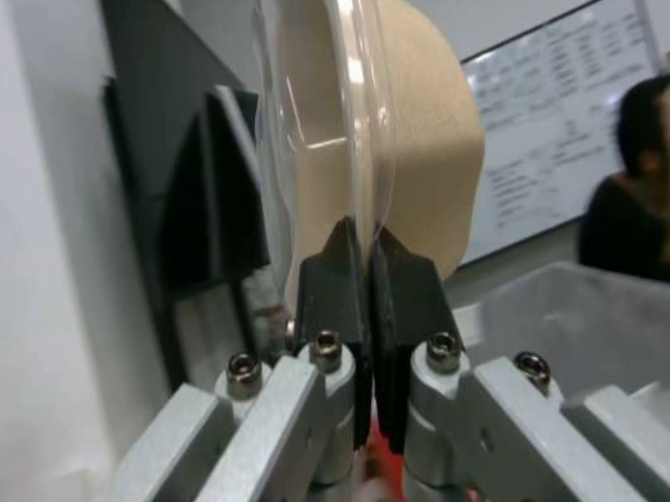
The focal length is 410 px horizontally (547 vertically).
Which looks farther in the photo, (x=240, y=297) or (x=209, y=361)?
(x=240, y=297)

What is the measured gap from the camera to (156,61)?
3.231 ft

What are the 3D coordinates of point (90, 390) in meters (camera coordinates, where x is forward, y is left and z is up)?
(0.823, 0.493, -0.210)

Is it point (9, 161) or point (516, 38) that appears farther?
point (516, 38)

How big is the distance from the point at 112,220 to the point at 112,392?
31.0 cm

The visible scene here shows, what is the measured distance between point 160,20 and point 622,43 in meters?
2.548

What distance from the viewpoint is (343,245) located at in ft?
0.432

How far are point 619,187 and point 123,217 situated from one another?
5.257 ft

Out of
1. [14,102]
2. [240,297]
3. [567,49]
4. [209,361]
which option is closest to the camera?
[14,102]

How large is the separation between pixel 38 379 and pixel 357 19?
37.36 inches

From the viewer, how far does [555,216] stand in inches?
96.87

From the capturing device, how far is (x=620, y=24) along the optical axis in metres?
2.377

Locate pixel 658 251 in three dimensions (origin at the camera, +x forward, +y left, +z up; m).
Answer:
(1.313, -1.017, 0.001)

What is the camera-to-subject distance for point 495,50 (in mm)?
2459

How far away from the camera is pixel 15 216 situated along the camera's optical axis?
818mm

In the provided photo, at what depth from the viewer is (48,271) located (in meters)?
0.816

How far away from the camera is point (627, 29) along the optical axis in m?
2.374

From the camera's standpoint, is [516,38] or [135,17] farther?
[516,38]

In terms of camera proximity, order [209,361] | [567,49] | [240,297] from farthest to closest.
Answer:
[567,49] > [240,297] > [209,361]

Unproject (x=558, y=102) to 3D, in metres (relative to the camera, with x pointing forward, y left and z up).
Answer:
(2.425, -1.313, 0.660)

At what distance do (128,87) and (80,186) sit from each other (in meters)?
0.214

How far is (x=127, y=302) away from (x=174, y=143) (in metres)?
0.309

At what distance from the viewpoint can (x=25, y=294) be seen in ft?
2.688
